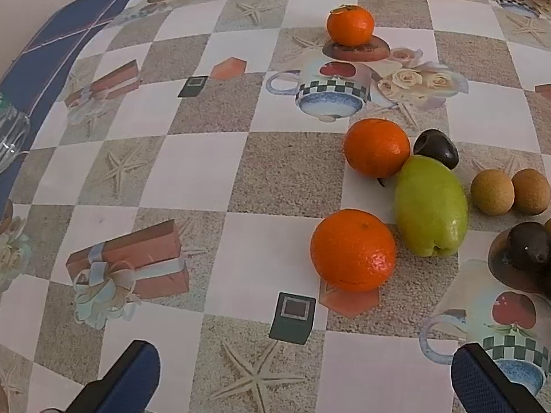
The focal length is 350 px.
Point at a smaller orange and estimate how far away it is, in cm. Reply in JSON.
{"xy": [348, 24], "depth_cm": 22.9}
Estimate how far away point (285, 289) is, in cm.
18.4
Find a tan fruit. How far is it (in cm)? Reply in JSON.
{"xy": [492, 187], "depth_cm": 16.8}
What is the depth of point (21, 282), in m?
0.22
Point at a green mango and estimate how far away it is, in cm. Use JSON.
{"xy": [432, 205], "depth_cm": 15.5}
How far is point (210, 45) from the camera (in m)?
0.28
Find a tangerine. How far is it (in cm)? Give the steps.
Location: (352, 248)
Edges: (310, 250), (396, 250)
Span in the image = 396 - 310 = 86 px
Actual span ≈ 4.0 cm
Depth = focal length * actual span / span in the image = 350 * 4.0 / 86 = 16.3 cm
